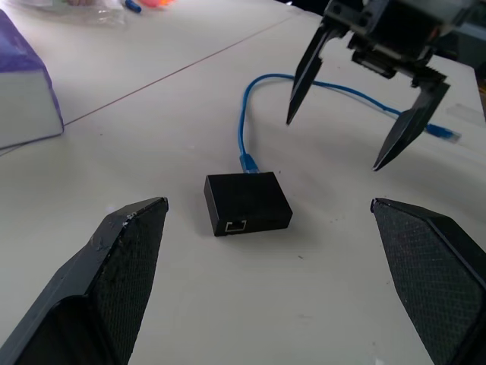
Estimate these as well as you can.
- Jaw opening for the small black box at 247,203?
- Around 5.2 centimeters, I'd say.
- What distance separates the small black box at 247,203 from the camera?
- 19.1 centimeters.
